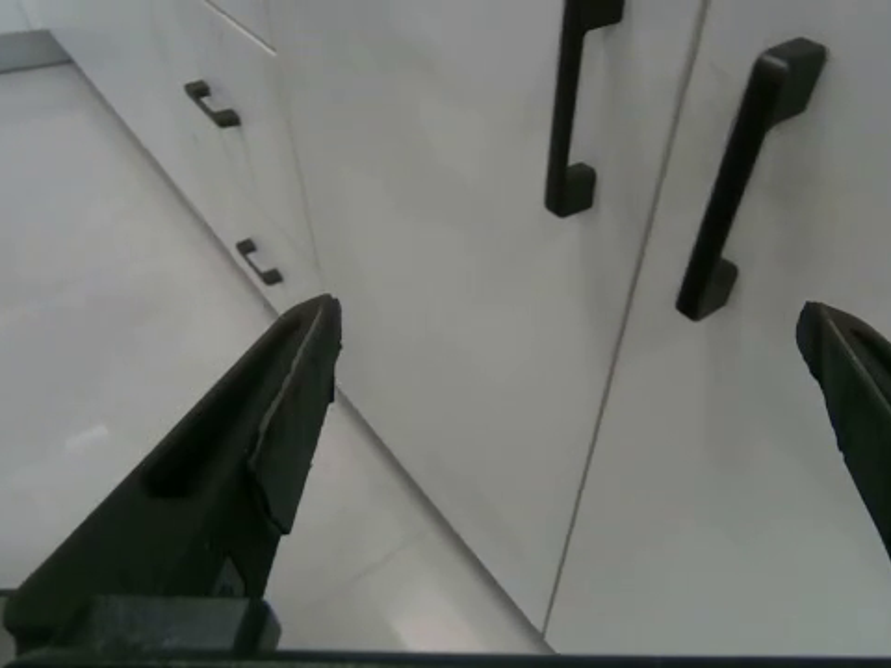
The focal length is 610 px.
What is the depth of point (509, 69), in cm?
27.7
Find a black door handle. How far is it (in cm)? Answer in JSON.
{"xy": [787, 65], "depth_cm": 17.3}
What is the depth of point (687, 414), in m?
0.29
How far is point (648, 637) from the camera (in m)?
0.40
